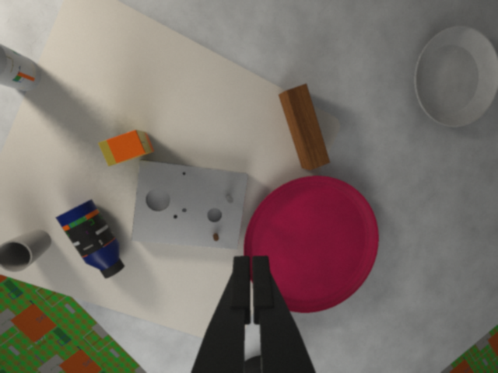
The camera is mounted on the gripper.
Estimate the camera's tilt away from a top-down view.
13 degrees
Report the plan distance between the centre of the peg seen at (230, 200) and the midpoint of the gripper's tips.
3.9 cm
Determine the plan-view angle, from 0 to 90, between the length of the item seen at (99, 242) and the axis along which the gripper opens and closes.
65 degrees
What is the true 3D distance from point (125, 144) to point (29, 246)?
17.9 cm
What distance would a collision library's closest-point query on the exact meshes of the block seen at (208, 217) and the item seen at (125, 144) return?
0.5 cm
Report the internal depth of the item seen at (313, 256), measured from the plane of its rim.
1.4 cm
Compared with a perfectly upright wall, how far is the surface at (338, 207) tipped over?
90 degrees
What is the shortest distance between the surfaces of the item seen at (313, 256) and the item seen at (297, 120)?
1.2 cm
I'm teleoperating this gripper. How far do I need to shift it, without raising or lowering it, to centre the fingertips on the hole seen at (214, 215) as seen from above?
5.6 cm
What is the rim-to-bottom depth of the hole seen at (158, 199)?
1.2 cm
